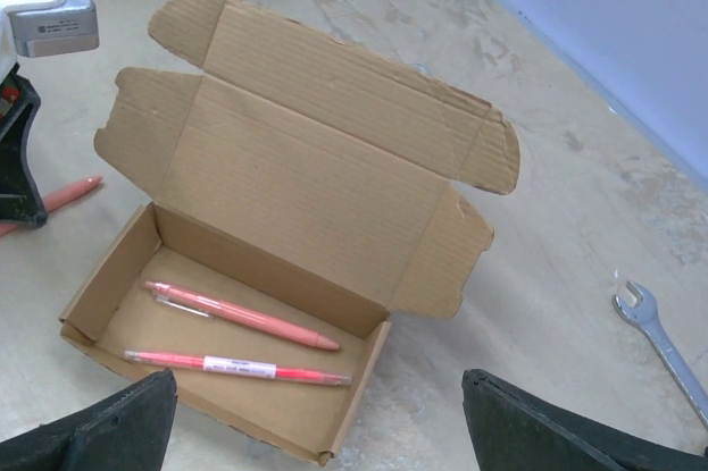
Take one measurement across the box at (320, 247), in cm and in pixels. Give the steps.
Real size ≈ 24.3 cm
Opposite edges: (96, 148), (457, 308)
Size in pixels = √((457 − 96)² + (308 − 148)²) = 395 px
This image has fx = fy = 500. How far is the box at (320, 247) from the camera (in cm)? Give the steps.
Depth = focal length × real size ÷ size in pixels = 500 × 24.3 ÷ 395 = 30.8 cm
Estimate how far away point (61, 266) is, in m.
0.358
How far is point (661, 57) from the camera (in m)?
0.468
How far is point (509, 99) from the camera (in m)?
0.477
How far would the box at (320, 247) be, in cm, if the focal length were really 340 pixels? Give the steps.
Depth = focal length × real size ÷ size in pixels = 340 × 24.3 ÷ 395 = 20.9 cm
